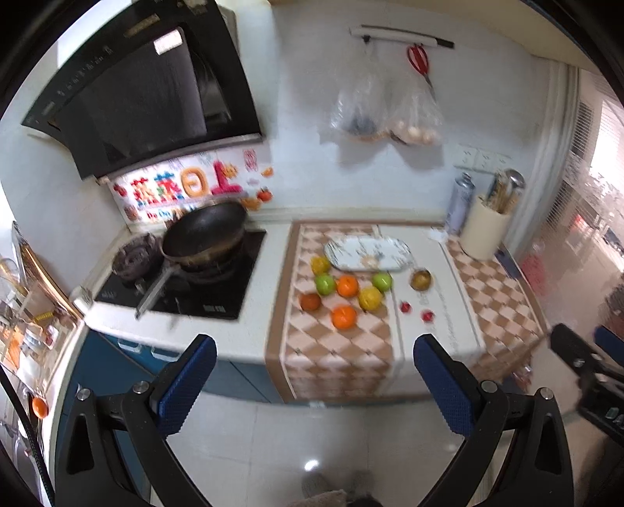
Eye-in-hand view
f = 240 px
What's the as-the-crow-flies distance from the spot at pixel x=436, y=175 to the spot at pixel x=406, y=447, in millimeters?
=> 1251 mm
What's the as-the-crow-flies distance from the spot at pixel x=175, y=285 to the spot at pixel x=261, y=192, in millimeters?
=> 458 mm
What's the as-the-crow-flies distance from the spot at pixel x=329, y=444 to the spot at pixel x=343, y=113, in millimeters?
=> 1340 mm
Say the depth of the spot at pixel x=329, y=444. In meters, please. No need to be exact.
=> 0.94 m
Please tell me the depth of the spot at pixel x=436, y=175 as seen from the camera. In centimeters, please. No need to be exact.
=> 74 cm
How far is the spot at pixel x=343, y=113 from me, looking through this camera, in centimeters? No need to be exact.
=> 51 cm
